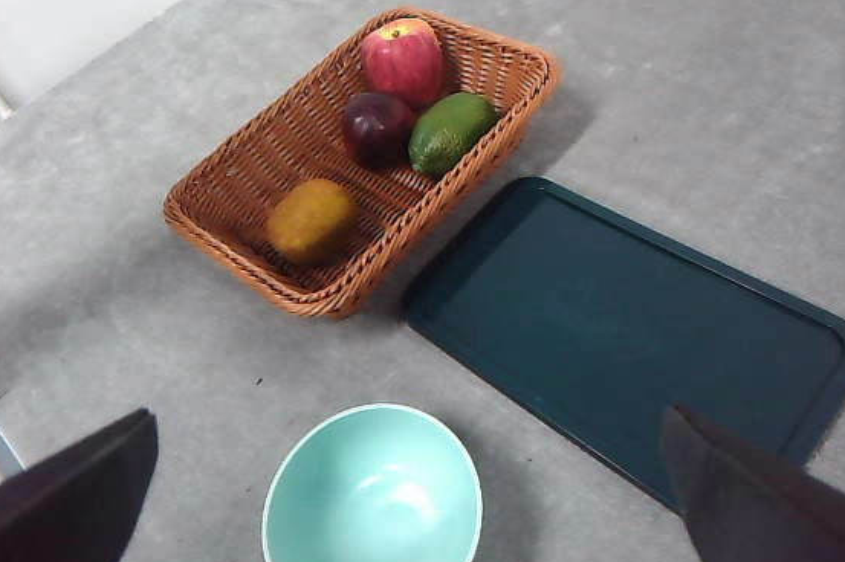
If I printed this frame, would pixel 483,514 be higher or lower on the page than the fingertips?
Lower
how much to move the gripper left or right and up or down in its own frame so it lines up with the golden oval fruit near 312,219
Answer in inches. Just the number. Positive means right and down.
[-2.8, 3.1]
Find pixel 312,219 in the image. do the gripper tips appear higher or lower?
Lower
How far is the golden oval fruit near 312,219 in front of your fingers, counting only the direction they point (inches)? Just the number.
14.9
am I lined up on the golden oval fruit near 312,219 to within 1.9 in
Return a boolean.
False
